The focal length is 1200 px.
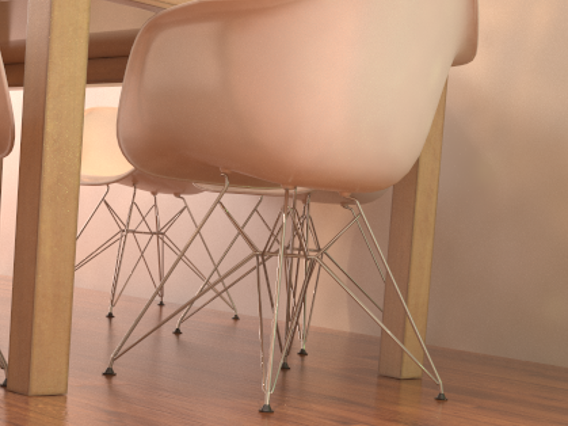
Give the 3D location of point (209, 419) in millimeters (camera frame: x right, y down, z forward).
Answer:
(-124, 343, 1985)

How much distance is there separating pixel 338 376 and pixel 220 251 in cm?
183

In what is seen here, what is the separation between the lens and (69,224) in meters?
2.15

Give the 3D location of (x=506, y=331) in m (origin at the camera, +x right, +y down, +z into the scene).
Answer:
(0.65, 0.35, 3.47)

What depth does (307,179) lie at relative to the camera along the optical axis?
7.46 feet

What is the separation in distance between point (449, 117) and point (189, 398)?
5.75ft

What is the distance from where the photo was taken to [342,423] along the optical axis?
6.67 feet

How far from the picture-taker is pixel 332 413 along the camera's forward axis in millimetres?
2150

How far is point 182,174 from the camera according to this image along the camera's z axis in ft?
8.45

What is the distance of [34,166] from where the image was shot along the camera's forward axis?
212 centimetres

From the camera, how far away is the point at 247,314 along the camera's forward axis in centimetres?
435

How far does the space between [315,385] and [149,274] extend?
200 cm

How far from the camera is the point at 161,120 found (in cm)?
239

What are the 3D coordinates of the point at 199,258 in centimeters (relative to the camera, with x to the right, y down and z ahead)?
(-31, 17, 458)

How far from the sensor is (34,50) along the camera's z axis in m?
2.14

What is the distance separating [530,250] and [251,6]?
5.12 feet

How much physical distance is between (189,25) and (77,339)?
1107 mm

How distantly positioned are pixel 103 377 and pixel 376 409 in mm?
559
